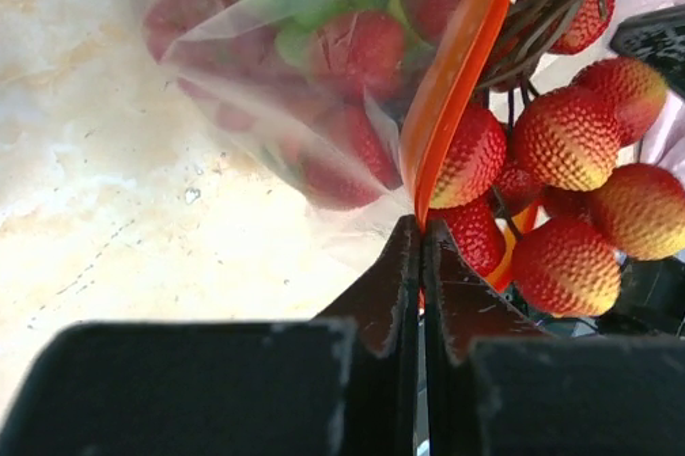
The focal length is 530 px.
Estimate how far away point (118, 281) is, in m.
0.283
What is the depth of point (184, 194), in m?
0.298
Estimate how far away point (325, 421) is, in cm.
3.1
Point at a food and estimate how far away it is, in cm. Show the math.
Position in the image: (642, 209)
Endpoints: (611, 176), (680, 249)
Size in pixels = √((680 - 611)² + (249 - 176)²) = 100 px
True size ≈ 3.3 cm
Depth = focal length · true size / size in pixels = 530 · 3.3 / 100 = 17.5 cm
